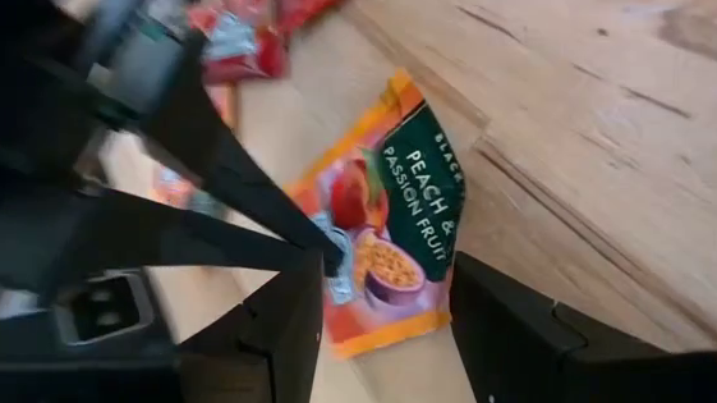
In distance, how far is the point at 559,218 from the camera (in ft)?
0.405

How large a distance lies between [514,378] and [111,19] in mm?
130

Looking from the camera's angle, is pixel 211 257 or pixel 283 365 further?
pixel 211 257

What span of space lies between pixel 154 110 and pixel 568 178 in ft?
0.394

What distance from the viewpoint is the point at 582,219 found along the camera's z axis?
0.392 feet

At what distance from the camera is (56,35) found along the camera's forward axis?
0.332 ft

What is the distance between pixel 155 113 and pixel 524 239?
11.6 cm

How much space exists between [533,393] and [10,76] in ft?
0.425

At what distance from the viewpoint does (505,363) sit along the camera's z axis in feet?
0.244

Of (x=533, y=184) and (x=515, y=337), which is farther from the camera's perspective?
(x=533, y=184)

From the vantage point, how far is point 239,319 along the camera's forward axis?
0.068 metres

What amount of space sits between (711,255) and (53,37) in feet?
0.564

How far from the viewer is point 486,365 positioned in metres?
0.082

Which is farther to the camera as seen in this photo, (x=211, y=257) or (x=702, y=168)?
(x=211, y=257)

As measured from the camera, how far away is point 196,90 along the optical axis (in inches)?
4.95

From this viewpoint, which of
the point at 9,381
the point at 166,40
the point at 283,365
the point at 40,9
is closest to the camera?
the point at 9,381

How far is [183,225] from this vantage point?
12.8cm

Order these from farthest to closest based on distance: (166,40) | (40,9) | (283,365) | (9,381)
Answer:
(166,40)
(40,9)
(283,365)
(9,381)

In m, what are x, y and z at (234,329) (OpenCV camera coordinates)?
(-0.019, 0.020, 0.064)

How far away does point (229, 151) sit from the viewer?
0.134 meters

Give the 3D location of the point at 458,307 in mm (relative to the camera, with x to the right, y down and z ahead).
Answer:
(23, 24, 95)

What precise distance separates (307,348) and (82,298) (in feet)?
0.766

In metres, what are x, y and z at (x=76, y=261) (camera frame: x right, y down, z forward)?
(-0.078, 0.017, 0.112)
